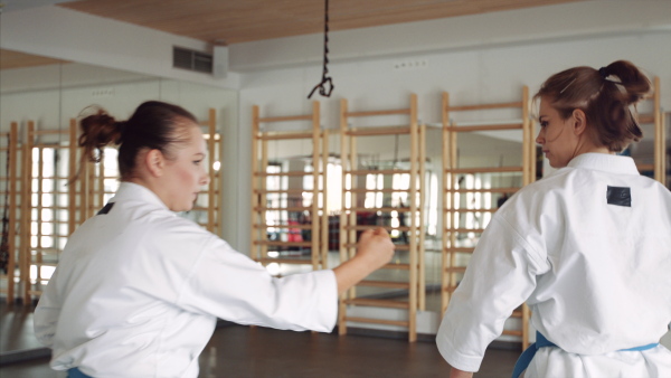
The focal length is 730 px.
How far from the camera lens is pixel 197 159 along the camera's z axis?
160 cm

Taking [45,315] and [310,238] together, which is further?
[310,238]

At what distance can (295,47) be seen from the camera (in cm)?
727

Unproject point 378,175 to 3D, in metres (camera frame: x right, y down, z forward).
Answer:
(0.42, -0.14, 7.18)

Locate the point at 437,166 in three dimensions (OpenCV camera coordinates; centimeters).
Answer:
(96, -22, 688)

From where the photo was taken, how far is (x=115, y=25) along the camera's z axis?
6.66m

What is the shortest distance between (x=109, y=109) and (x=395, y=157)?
2.70m

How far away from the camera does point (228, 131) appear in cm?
798

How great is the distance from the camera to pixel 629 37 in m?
6.03

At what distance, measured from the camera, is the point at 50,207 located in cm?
614

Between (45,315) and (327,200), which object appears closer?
(45,315)

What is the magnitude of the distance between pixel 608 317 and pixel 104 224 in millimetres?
1073

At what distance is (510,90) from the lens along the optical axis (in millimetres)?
6523

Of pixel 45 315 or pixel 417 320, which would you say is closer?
pixel 45 315

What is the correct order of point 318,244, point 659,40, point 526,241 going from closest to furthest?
point 526,241 < point 659,40 < point 318,244

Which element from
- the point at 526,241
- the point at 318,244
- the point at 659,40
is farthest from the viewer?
the point at 318,244

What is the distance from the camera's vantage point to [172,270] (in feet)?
4.55

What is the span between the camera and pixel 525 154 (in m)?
6.30

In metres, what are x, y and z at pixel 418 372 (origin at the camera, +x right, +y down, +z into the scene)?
(0.63, 1.39, 5.52)

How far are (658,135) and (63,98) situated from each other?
491 centimetres

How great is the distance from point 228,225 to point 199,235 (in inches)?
261

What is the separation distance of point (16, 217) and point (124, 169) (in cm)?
482

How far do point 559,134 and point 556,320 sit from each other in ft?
1.46
